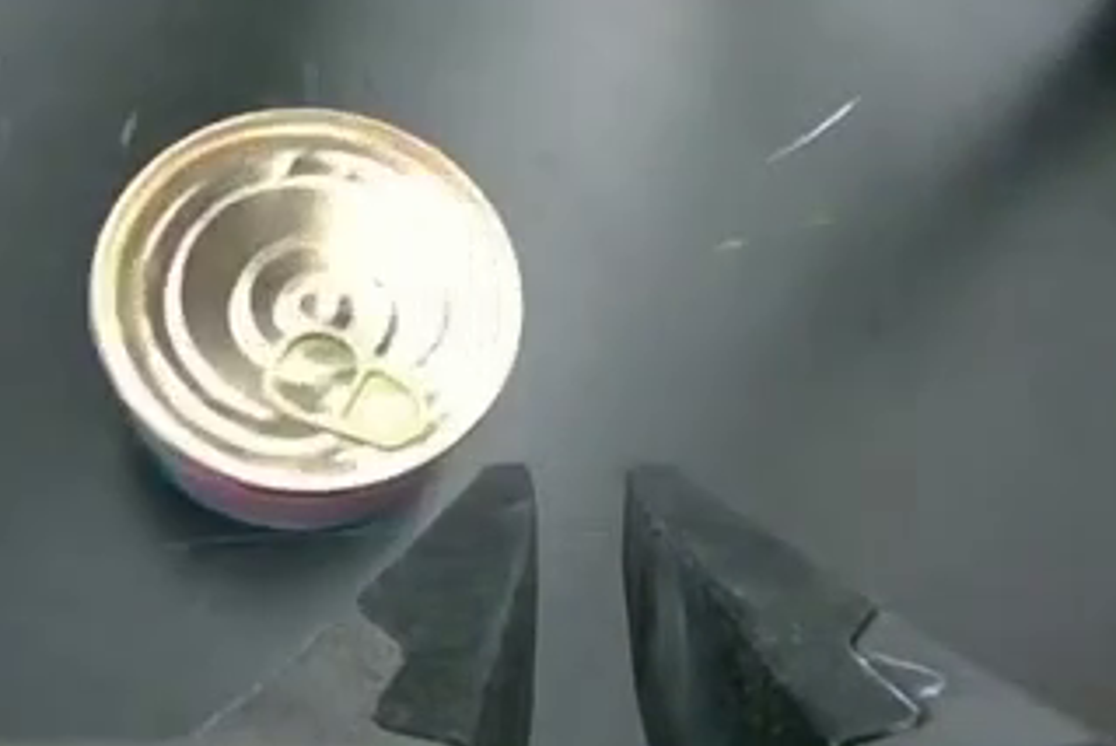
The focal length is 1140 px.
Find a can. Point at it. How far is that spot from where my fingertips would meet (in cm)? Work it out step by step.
Where the fingertips would meet: pixel (583, 511), depth ≈ 11.0 cm
Can: pixel (302, 278), depth ≈ 23.2 cm
Forward = object depth − fingertip depth = 23.2 − 11.0 = 12.2 cm
Right of the fingertips ≈ -4.6 cm
Down from the fingertips ≈ -2.6 cm
Distance = √(forward² + right² + down²) = √(12.2² + (-4.6)² + (-2.6)²) = 13.3 cm
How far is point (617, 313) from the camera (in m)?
0.294
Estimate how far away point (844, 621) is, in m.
0.072
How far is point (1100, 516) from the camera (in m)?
0.298
